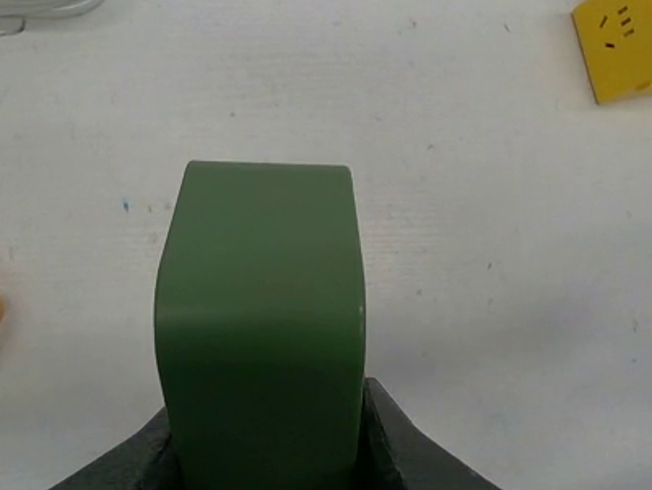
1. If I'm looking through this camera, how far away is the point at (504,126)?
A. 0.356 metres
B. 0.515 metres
A. 0.356 metres
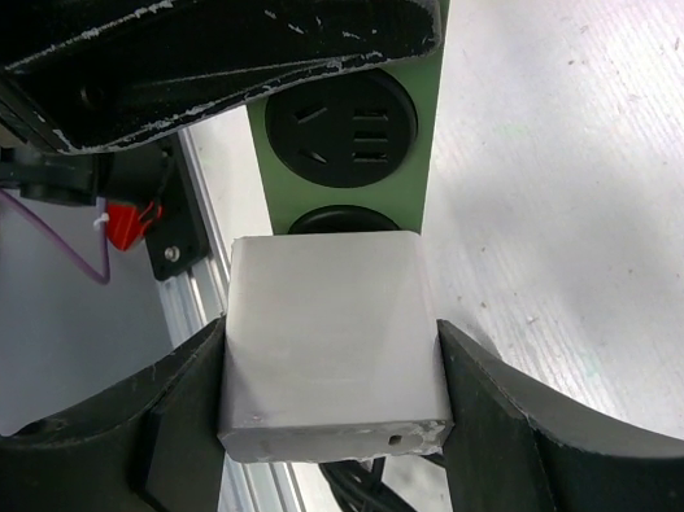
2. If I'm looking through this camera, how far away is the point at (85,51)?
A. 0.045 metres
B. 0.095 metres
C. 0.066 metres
B. 0.095 metres
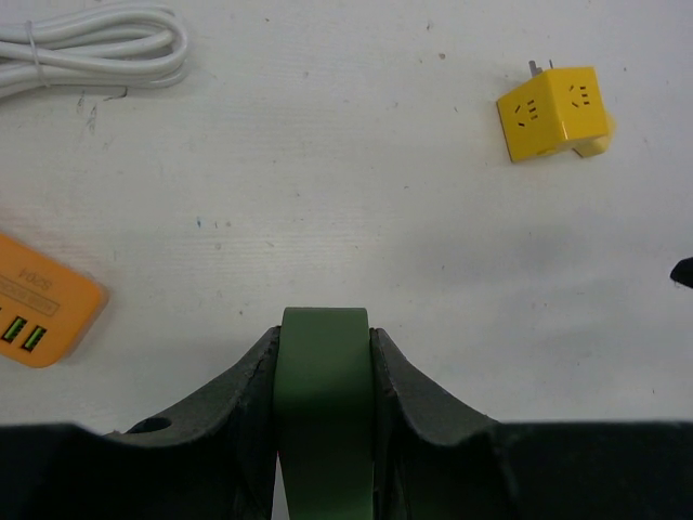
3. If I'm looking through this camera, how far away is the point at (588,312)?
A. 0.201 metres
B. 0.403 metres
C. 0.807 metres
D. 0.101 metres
B. 0.403 metres
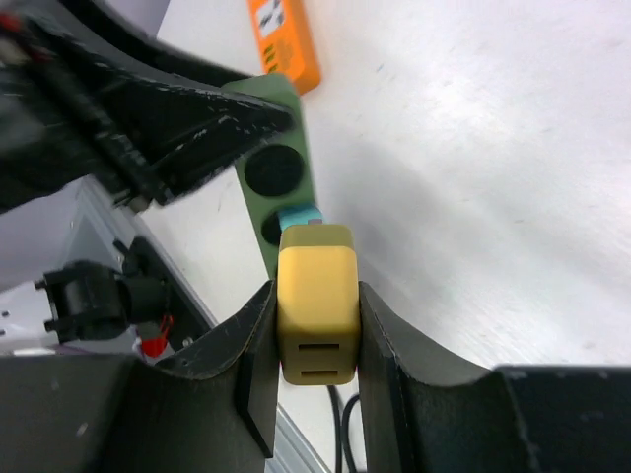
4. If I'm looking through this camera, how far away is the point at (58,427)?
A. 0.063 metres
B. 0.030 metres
B. 0.030 metres
